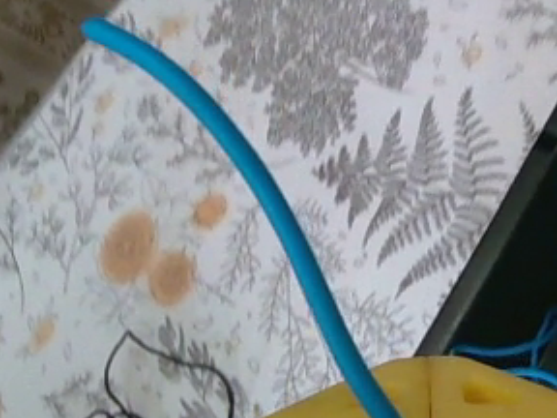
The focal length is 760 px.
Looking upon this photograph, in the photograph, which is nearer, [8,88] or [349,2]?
[349,2]

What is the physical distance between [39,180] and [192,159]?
4.83 inches

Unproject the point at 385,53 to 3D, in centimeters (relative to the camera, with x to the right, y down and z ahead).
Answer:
(5.5, -8.0, 38.3)

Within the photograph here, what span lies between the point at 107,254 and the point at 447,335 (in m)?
0.261

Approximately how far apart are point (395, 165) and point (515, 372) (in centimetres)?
12.3

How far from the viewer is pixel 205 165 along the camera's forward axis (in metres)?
0.430

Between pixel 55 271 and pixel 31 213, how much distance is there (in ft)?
0.167

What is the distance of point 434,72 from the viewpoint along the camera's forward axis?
362 mm

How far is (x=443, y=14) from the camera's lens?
370 millimetres

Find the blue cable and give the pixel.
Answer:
(244, 161)

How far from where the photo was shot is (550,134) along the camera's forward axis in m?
0.235

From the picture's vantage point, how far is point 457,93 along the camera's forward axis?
0.351 m

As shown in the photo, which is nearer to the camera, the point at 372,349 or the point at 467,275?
the point at 467,275

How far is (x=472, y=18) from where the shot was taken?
0.359 meters

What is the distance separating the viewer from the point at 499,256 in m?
0.232

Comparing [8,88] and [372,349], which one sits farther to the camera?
[8,88]

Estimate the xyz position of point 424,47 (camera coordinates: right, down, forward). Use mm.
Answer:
(73, -81, 370)

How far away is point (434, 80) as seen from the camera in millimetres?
361
